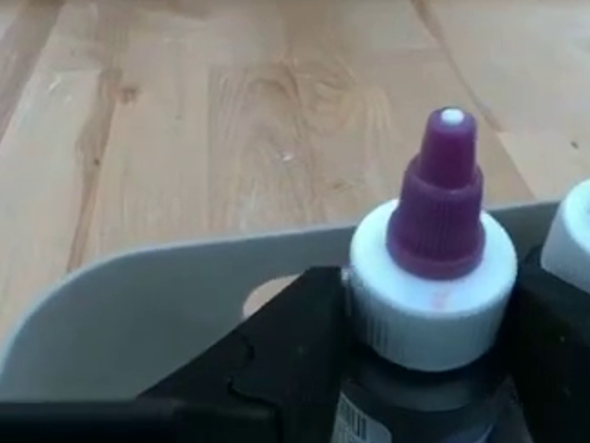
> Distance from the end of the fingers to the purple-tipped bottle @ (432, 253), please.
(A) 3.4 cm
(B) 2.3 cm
(B) 2.3 cm
